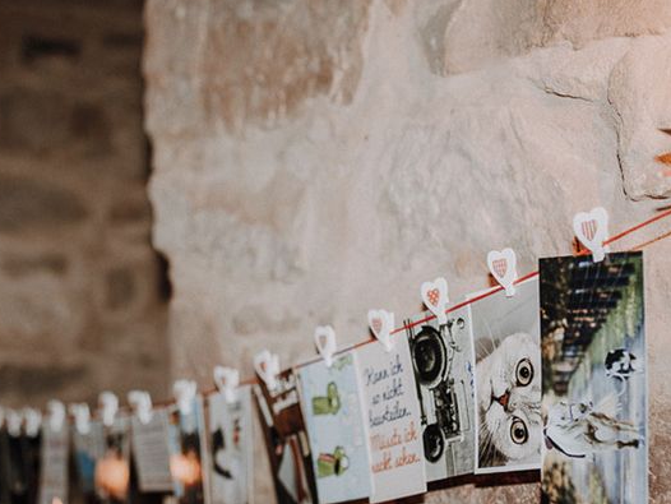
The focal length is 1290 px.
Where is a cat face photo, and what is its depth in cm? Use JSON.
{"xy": [509, 378], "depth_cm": 99.0}
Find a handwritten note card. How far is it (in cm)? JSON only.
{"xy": [392, 420], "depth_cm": 107.4}
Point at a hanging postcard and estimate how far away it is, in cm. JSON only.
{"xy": [593, 411], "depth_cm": 93.6}
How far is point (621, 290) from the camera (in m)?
0.922
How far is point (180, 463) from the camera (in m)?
1.314
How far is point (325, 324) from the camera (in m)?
1.171
